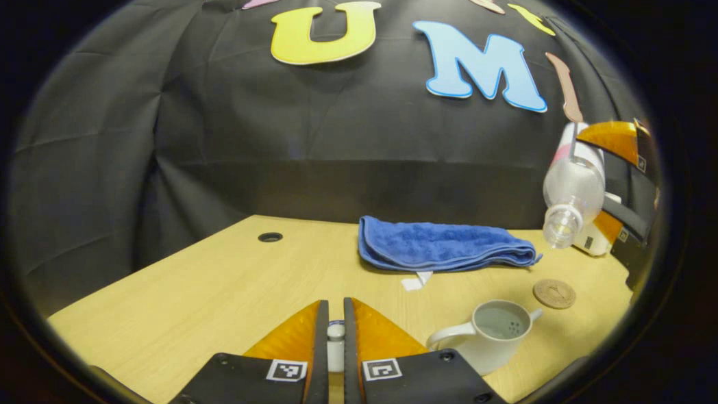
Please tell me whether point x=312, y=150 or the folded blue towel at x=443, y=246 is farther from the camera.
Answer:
Looking at point x=312, y=150 and the folded blue towel at x=443, y=246, the one further back is point x=312, y=150.
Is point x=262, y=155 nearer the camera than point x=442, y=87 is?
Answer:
No
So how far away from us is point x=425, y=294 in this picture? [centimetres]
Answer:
The image puts point x=425, y=294 at a depth of 28.4 cm.
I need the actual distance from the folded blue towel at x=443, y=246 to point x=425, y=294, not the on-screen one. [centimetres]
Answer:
Measured point to point, the folded blue towel at x=443, y=246 and point x=425, y=294 are 14.2 cm apart.
